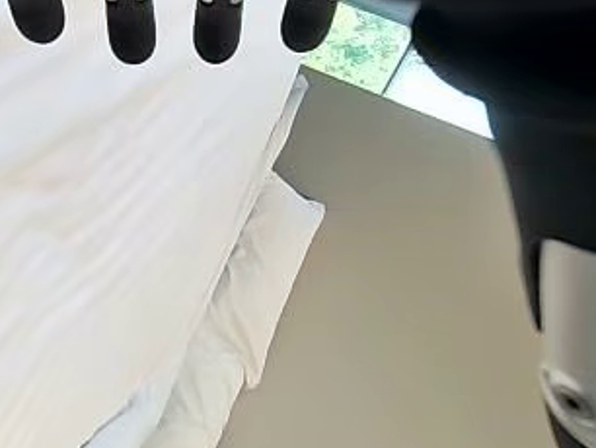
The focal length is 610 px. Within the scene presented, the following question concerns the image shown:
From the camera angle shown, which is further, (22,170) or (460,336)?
(460,336)

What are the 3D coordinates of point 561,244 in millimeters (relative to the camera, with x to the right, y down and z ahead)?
(39, 3, 100)

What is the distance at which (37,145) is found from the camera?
14.76 inches

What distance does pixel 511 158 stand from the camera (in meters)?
0.093

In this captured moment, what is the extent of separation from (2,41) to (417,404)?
144.0cm

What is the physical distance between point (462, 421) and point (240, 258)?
0.655m

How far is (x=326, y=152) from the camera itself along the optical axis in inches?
67.83

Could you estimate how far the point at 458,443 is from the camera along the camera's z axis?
1.549 meters

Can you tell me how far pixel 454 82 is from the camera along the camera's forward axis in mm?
84

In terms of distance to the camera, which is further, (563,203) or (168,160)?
(168,160)

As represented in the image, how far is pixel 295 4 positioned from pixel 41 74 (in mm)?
231

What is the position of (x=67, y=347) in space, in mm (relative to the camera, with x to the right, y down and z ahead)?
(-243, 130, 625)

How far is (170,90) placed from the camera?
1.936ft

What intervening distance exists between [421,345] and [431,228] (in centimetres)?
30.9

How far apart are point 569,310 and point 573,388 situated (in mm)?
23

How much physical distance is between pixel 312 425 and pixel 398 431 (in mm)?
204

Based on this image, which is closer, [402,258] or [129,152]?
[129,152]

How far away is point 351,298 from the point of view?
5.311 feet

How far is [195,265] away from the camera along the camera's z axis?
114.3cm

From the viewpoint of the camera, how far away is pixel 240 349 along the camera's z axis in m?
1.522

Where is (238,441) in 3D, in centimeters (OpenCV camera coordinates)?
(-14.7, 51.9, 149.3)

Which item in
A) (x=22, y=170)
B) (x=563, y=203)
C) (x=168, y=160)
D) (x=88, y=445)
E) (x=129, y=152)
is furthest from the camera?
(x=88, y=445)

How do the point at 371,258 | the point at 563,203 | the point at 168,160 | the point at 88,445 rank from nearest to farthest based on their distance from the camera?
1. the point at 563,203
2. the point at 168,160
3. the point at 88,445
4. the point at 371,258
